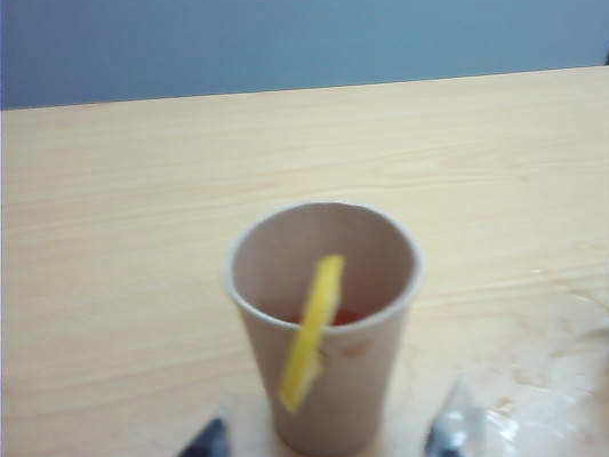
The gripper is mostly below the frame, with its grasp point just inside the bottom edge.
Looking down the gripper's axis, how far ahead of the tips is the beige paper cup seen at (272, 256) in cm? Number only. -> 12.2
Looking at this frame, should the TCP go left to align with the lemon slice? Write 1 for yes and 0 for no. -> 1
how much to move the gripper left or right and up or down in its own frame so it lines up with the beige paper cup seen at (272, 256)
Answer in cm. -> left 3.6, down 3.6
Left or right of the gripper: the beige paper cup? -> left
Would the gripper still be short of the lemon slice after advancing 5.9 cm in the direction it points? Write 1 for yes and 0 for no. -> 0
